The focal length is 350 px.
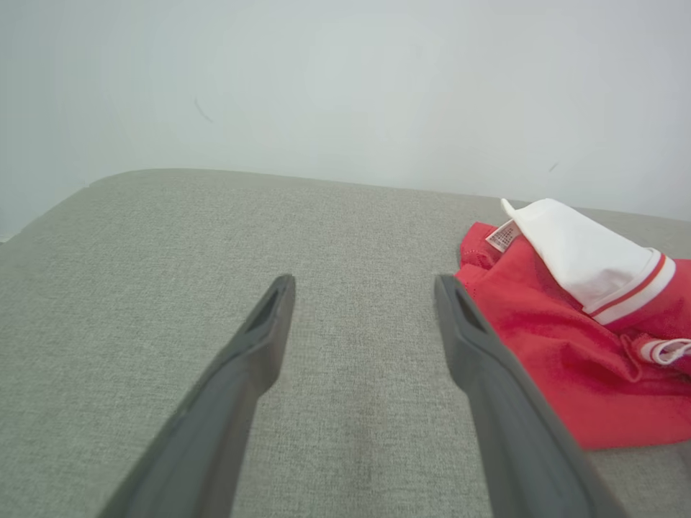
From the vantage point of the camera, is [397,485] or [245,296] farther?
[245,296]

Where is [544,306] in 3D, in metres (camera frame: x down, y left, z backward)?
(0.030, -0.123, -0.215)

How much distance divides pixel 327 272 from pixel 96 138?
0.53 metres

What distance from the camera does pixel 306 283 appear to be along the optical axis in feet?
0.84

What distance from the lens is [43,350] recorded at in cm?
20.7

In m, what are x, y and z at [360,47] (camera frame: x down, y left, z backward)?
(-0.292, -0.019, -0.474)

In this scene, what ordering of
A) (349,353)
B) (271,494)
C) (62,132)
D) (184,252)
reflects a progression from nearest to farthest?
(271,494), (349,353), (184,252), (62,132)

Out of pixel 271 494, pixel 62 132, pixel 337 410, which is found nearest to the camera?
pixel 271 494

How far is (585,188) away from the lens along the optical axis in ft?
1.90

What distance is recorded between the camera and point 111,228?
0.31 meters

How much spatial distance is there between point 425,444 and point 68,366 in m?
0.20

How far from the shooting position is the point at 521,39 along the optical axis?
45.8 centimetres

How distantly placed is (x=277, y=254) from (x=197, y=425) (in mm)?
223

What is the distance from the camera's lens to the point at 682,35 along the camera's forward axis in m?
0.44

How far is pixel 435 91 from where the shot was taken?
19.80 inches

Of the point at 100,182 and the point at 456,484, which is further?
the point at 100,182

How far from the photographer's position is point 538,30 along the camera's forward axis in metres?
0.45

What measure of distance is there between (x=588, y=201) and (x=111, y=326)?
692 mm

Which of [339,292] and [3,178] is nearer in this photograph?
[339,292]

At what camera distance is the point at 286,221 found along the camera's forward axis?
12.75 inches

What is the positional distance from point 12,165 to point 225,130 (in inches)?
15.35

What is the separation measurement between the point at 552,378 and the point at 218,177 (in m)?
0.38

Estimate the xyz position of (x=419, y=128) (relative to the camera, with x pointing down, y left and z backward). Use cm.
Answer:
(-20.1, -11.4, -53.5)
